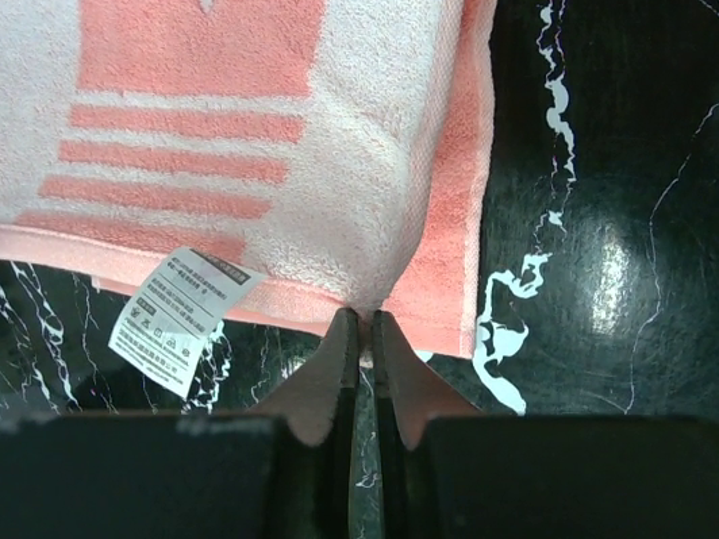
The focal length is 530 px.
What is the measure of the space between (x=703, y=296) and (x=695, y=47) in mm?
85

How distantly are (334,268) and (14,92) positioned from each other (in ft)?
0.587

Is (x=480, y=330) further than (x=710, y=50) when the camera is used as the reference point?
Yes

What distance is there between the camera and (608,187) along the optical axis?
18.5 cm

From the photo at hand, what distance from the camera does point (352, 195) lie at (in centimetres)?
16.6

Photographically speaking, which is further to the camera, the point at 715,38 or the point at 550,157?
the point at 550,157

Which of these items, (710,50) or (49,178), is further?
(49,178)

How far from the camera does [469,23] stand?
17.3 cm

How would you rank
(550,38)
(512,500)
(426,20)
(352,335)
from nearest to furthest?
(512,500) → (352,335) → (426,20) → (550,38)

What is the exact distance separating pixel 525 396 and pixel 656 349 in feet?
0.196

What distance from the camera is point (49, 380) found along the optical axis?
1.404 ft

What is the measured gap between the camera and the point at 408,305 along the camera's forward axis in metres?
0.237

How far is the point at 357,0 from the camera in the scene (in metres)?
0.162

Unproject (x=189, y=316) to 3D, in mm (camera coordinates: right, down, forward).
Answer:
(-56, 15, 176)

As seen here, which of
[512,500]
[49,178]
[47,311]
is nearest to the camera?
[512,500]

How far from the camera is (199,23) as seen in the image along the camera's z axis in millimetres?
198

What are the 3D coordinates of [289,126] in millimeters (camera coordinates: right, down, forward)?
(-24, -49, 181)

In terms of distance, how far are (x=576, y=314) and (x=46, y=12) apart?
25.6cm

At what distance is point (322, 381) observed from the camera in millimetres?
94

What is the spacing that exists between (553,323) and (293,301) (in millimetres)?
111

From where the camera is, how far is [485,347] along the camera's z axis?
0.235 meters

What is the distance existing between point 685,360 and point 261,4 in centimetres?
20.5

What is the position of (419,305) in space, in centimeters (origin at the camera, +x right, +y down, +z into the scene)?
(2.7, 1.6, 23.5)
